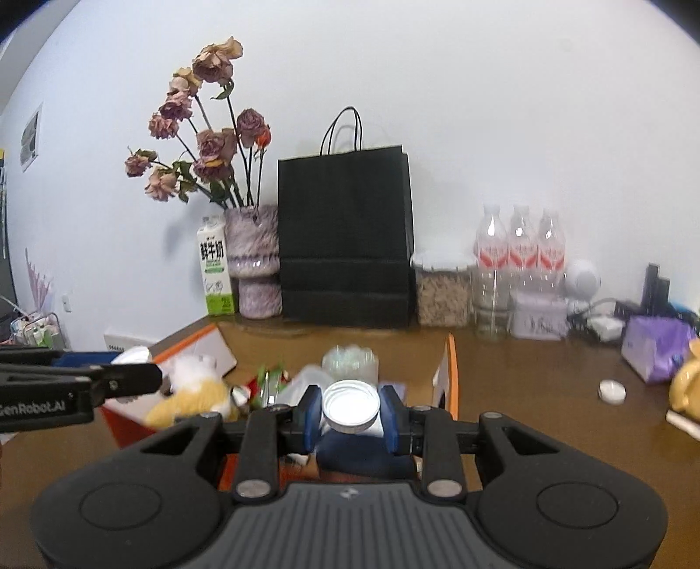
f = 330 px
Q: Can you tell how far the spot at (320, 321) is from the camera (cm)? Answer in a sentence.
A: In camera coordinates, the spot at (320, 321) has a depth of 64.2 cm.
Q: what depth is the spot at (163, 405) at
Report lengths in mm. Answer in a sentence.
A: Along the camera's viewing axis, the spot at (163, 405) is 277 mm out.
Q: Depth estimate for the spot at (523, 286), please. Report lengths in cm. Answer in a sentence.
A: The distance from the camera to the spot at (523, 286) is 55.2 cm.
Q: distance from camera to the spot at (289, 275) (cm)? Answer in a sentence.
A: The estimated depth of the spot at (289, 275) from the camera is 63.9 cm.
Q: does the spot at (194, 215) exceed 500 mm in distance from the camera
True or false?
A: True.
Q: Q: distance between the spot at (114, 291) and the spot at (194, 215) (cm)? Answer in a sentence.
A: Going straight from the spot at (114, 291) to the spot at (194, 215) covers 55.1 cm.
